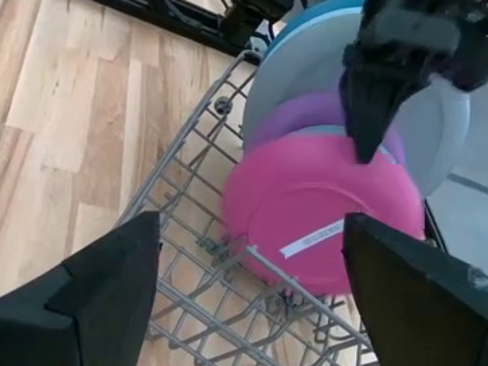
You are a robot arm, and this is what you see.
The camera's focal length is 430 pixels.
Distance from the claw tips to the pink plate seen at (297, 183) is estimated at 28.2 centimetres.
